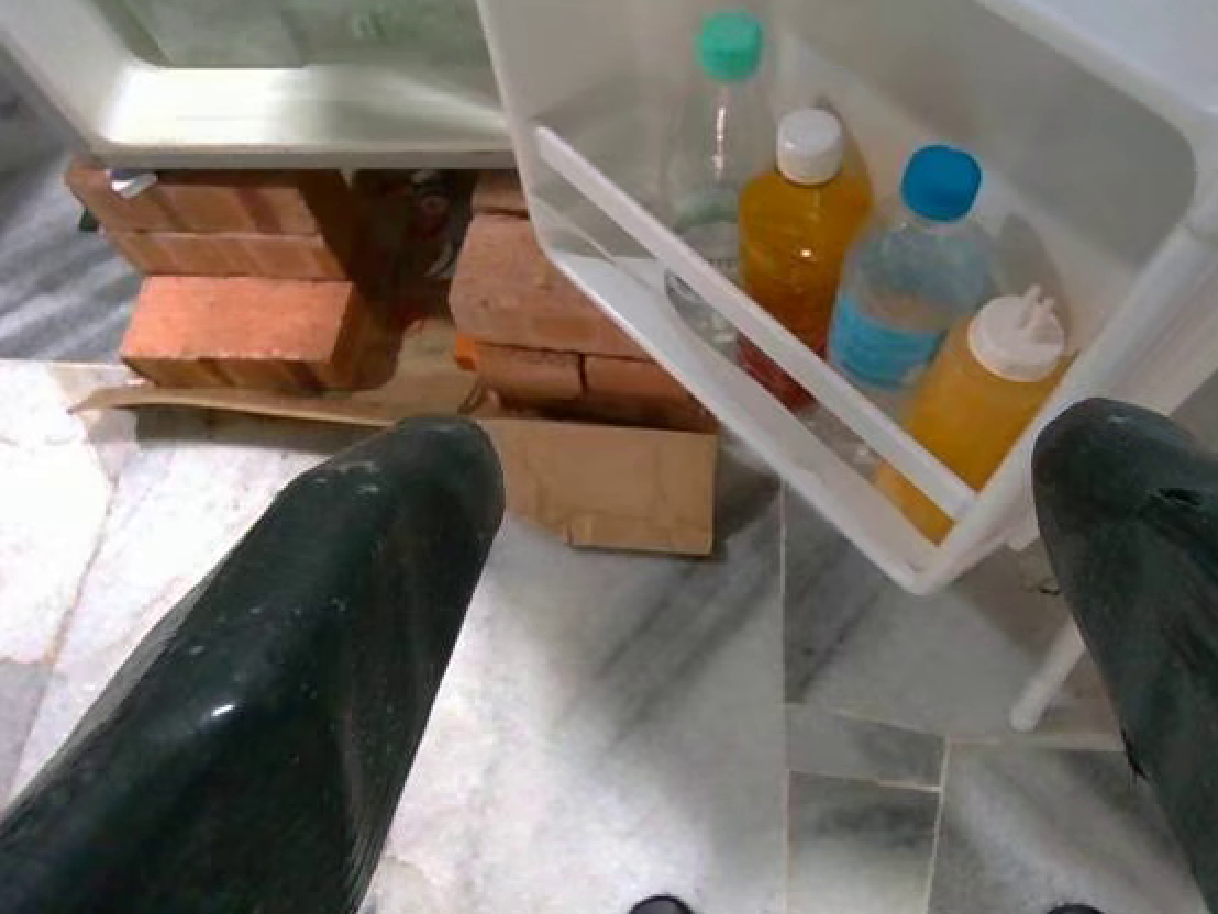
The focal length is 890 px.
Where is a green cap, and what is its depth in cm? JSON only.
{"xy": [731, 34], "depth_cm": 39.4}
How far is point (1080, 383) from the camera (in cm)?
27.5
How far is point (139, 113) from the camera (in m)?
0.721
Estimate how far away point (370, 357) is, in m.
0.883
